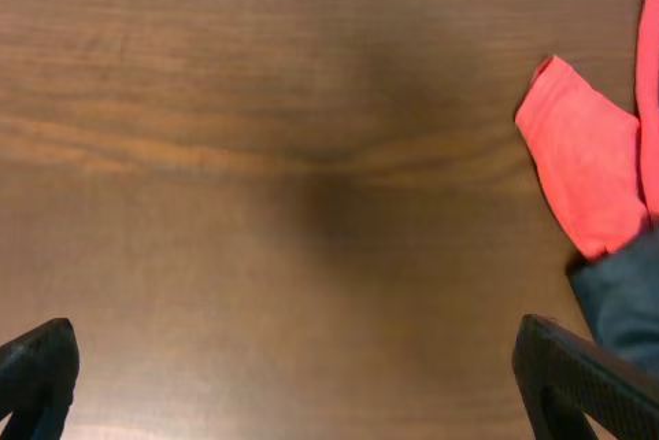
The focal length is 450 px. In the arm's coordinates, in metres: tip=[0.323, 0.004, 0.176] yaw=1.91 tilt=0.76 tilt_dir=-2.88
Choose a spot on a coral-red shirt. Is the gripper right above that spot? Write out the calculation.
Coral-red shirt: pixel (585, 152)
Spot straight below the gripper: (269, 345)
Offset right in the picture ~ 0.224 m
Offset up in the picture ~ 0.131 m
Picture right, in the arm's axes = (cos(yaw), sin(yaw)) = (cos(1.91), sin(1.91)) = (-0.333, 0.943)
Picture up, in the arm's axes = (-sin(yaw), cos(yaw)) = (-0.943, -0.333)
Move = offset right * picture right + offset up * picture up = 0.224 * (-0.333, 0.943) + 0.131 * (-0.943, -0.333) = (-0.198, 0.168) m
Goal = tip + move = (0.323, 0.004) + (-0.198, 0.168) = (0.125, 0.172) m
Distance to move = sqrt((-0.198)**2 + 0.168**2) = 0.260 m
Lined up (within 0.02 m)? 0.260 >= 0.02, so no
